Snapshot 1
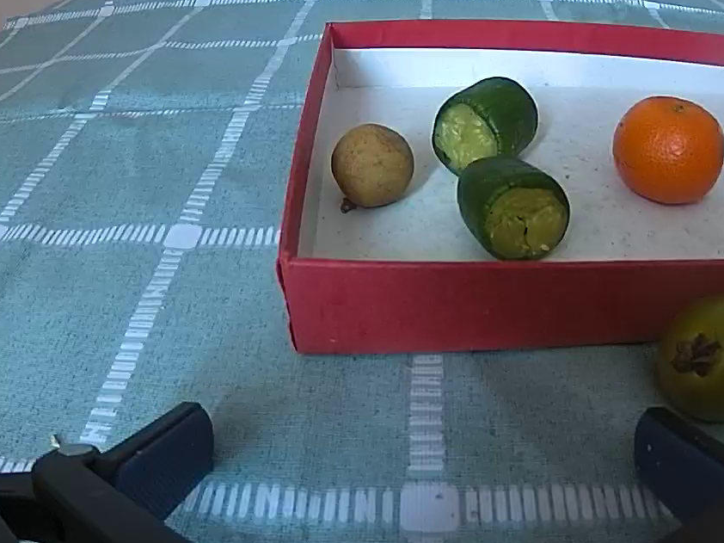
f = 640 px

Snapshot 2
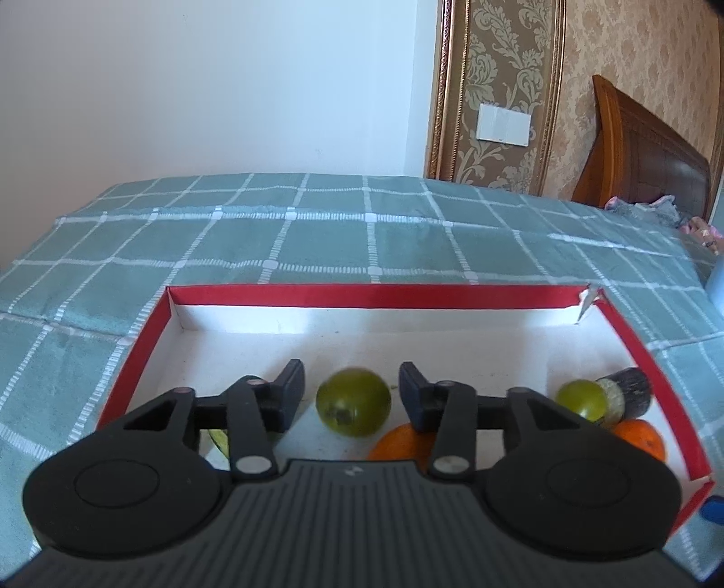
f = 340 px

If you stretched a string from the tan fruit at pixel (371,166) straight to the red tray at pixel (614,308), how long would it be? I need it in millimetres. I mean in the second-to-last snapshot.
93mm

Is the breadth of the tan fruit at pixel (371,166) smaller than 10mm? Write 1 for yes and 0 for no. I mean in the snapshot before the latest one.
0

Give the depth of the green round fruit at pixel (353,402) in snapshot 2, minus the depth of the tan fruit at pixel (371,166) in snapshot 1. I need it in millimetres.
-67mm

